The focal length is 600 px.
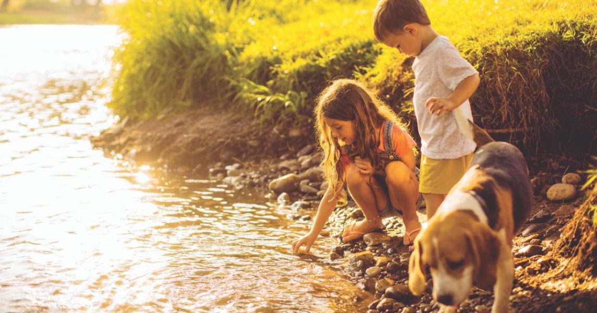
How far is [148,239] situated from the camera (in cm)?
468

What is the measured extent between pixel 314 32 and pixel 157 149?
233cm

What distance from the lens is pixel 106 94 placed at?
36.4 ft

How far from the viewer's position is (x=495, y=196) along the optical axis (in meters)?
2.66

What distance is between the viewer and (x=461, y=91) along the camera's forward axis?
3.43 meters

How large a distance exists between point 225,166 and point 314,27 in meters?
2.13

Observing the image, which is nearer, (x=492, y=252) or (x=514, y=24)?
(x=492, y=252)

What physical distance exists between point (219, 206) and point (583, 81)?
3162 mm

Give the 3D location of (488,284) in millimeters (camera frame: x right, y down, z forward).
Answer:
(792, 534, 2523)

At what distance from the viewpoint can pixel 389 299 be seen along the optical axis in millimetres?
3420

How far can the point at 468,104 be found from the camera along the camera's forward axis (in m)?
3.75

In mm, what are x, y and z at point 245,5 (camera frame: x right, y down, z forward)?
(-828, -2332, 9383)

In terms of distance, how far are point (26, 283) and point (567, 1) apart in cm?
476

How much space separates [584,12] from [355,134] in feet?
7.22

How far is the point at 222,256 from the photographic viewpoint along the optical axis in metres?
4.31

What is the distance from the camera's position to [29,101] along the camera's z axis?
33.4 feet

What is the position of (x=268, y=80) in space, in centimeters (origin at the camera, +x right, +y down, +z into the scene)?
(-36, -90, 712)

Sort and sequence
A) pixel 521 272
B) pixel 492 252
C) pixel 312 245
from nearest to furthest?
pixel 492 252 < pixel 521 272 < pixel 312 245

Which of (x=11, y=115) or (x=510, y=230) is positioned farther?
(x=11, y=115)

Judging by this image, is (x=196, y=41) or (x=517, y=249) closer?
(x=517, y=249)

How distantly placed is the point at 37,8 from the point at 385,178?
38.0 meters

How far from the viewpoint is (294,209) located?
5.36 meters

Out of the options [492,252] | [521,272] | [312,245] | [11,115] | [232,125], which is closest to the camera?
[492,252]
